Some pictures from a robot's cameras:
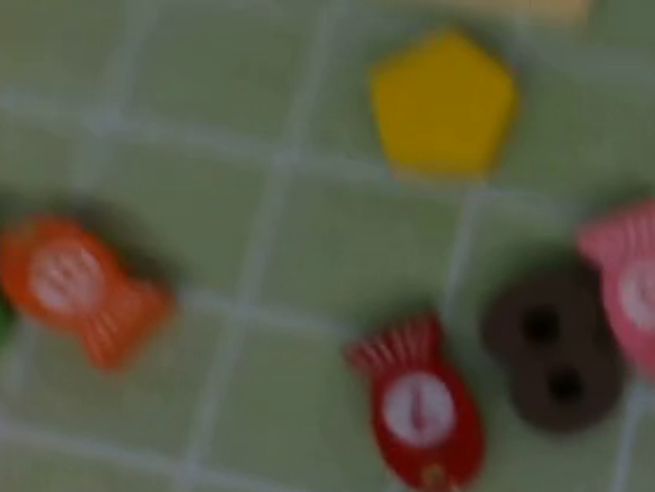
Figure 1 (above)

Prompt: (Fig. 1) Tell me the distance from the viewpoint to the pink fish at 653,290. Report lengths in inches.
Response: 13.2in.

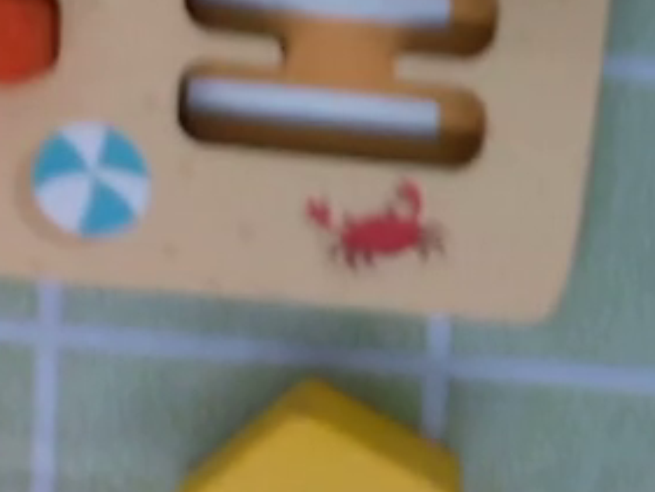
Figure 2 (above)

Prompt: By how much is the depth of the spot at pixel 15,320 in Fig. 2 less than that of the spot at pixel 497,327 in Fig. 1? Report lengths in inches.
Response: 6.5in.

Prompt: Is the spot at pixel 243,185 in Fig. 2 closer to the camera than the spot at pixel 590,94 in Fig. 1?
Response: Yep.

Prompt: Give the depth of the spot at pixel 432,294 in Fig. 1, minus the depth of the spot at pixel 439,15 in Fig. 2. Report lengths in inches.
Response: 7.9in.

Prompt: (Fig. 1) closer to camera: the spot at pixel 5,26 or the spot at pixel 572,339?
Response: The spot at pixel 572,339.

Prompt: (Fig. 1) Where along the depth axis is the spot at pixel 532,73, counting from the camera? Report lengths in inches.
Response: 14.5in.

